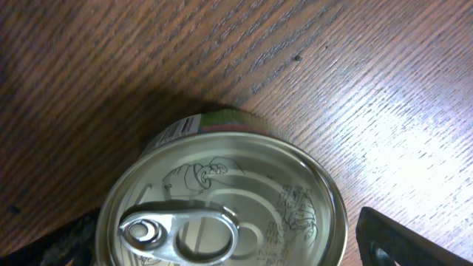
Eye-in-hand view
Q: whats the distance gripper tips -> the metal can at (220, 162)
A: 0.038 metres
